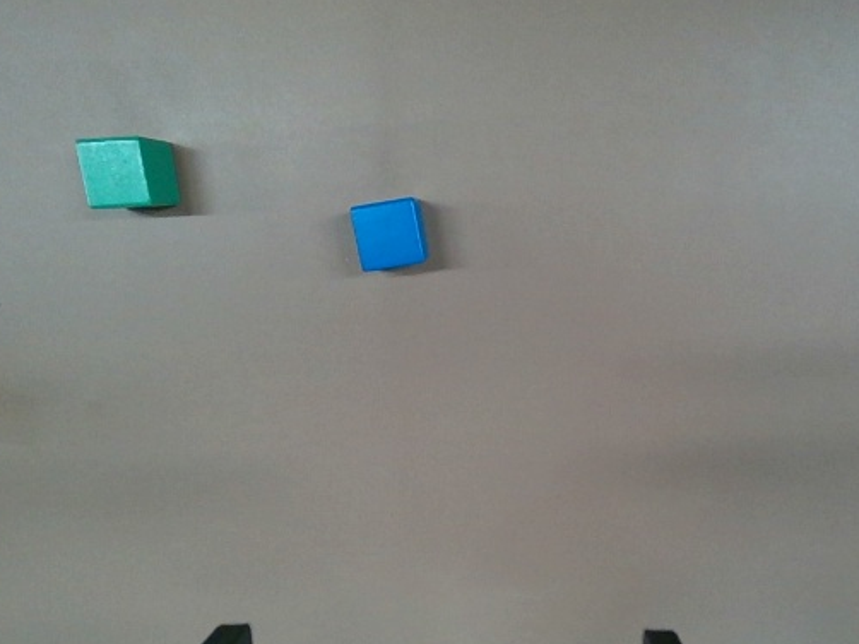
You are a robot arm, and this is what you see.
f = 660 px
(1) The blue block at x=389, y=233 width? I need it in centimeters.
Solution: 5.3 cm
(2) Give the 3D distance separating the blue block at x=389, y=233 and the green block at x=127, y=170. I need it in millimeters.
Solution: 200 mm
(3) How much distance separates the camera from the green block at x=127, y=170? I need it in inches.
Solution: 19.4 in
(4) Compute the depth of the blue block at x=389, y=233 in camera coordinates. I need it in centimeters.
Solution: 50.8 cm
